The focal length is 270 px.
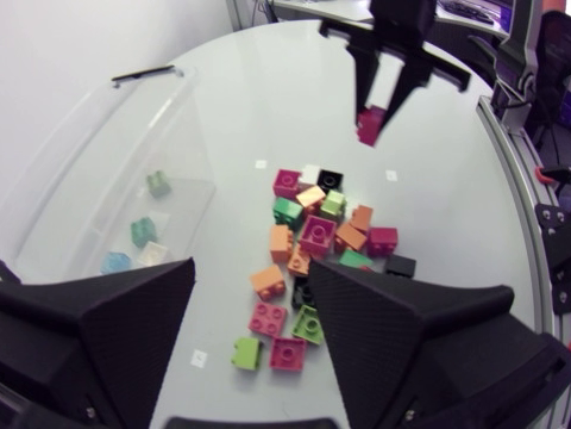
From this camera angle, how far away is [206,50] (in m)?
0.73

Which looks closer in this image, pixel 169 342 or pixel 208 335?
pixel 169 342

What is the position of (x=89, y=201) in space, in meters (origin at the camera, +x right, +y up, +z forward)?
(-0.268, 0.013, 0.301)

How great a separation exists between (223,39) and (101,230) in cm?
87.0

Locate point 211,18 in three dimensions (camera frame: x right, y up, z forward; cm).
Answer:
(-31.0, 88.1, 94.8)

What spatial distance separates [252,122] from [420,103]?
0.34 m

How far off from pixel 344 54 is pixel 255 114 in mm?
336

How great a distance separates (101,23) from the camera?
45.2 cm

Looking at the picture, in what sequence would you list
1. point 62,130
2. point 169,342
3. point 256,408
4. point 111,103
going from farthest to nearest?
point 111,103, point 62,130, point 256,408, point 169,342

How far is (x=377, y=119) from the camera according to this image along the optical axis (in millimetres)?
241

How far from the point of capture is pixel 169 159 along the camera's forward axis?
247 millimetres

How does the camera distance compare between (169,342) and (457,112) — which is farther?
(457,112)

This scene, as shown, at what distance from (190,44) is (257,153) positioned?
78.5 cm

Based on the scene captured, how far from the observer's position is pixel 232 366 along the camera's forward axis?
0.25 metres

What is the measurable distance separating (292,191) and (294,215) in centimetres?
4.5

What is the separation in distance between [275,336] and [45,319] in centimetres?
23.3

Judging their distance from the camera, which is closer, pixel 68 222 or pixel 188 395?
pixel 188 395

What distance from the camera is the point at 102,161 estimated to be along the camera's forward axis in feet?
1.04

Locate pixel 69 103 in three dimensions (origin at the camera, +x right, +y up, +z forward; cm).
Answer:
(-50.4, 25.8, 44.4)

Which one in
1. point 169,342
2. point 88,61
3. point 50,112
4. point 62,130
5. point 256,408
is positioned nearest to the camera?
point 169,342

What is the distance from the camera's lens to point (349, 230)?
0.29m

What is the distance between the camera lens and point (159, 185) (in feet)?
0.79

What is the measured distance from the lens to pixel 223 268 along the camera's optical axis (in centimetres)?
31.4
